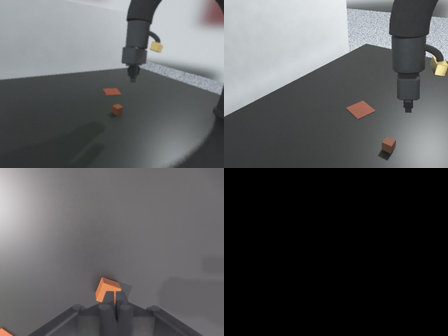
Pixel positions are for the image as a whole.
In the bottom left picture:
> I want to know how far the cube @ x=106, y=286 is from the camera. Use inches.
8.1
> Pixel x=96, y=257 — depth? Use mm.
226
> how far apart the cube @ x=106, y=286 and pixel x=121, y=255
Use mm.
53
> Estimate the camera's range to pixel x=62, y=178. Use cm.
20.4
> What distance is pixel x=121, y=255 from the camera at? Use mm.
231
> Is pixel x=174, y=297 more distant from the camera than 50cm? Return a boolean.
false
